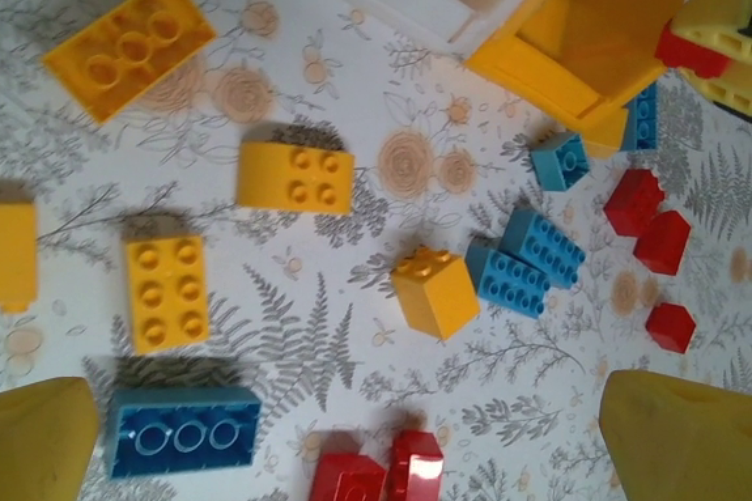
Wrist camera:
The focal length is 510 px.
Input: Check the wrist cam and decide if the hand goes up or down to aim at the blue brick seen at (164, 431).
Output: I'd say down.
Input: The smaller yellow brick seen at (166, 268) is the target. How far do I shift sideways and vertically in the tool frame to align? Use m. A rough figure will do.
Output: You'd move 0.08 m to the left and 0.05 m down.
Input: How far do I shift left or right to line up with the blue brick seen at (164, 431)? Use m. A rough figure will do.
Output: Roughly 0.08 m to the left.
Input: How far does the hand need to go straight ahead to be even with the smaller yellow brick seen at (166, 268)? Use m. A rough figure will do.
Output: 0.11 m.
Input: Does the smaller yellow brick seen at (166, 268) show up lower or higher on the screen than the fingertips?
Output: The smaller yellow brick seen at (166, 268) is higher in the photo.
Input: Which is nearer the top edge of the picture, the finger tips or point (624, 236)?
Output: Point (624, 236) is closer to the top edge than the finger tips.
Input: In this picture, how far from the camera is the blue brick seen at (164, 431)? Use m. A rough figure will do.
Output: About 0.22 m from the camera.
